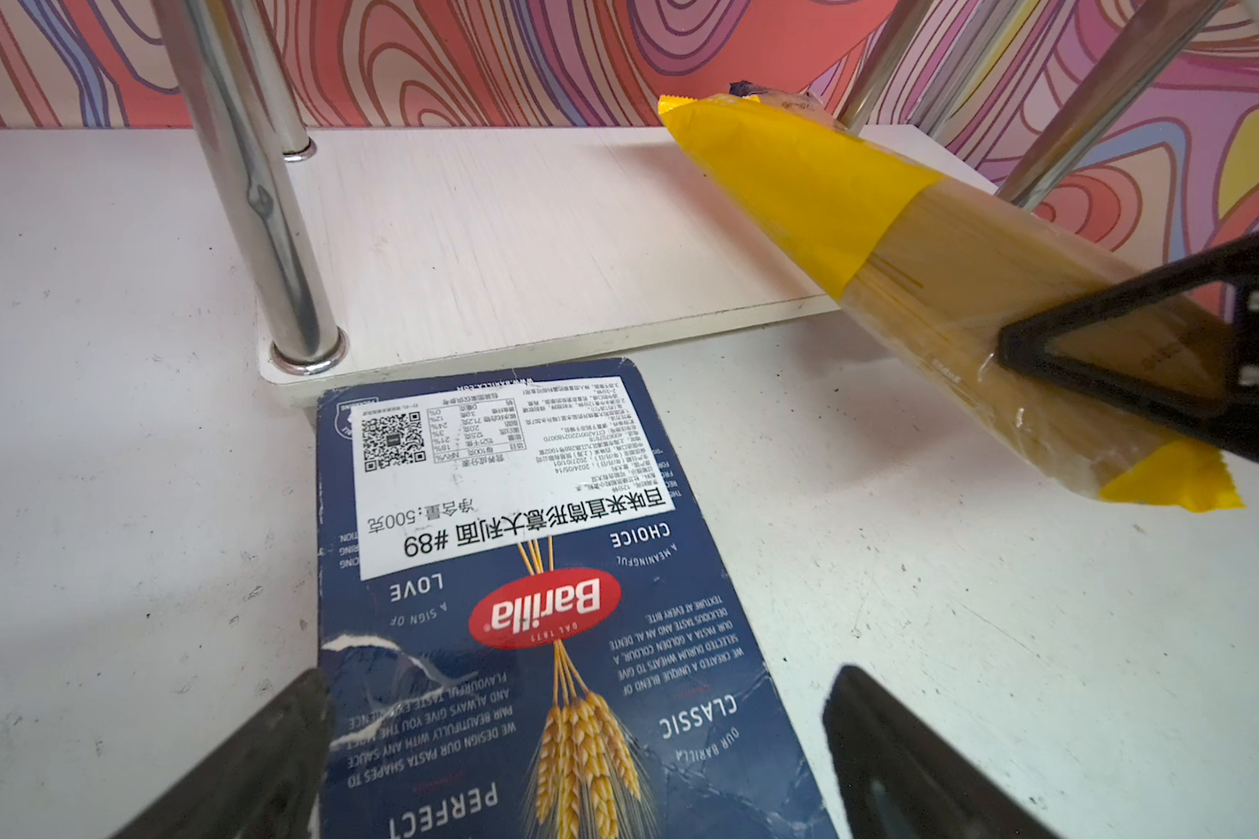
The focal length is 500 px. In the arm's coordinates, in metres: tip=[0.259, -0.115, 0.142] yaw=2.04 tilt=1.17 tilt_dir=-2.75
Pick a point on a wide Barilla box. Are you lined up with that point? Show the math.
Wide Barilla box: pixel (565, 724)
Spot straight below the gripper: (536, 752)
Gap right in the image ~ 0.009 m
Gap up in the image ~ 0.006 m
Image right, in the arm's axes = (cos(yaw), sin(yaw)) = (cos(2.04), sin(2.04)) = (-0.452, 0.892)
Image up, in the arm's axes = (-sin(yaw), cos(yaw)) = (-0.892, -0.452)
Move = gap right * image right + gap up * image up = 0.009 * (-0.452, 0.892) + 0.006 * (-0.892, -0.452) = (-0.009, 0.005) m
New position = tip + move = (0.259, -0.115) + (-0.009, 0.005) = (0.250, -0.110) m
Distance to move = sqrt((-0.009)**2 + 0.005**2) = 0.010 m
Lined up (within 0.02 m)? 0.010 < 0.02, so yes
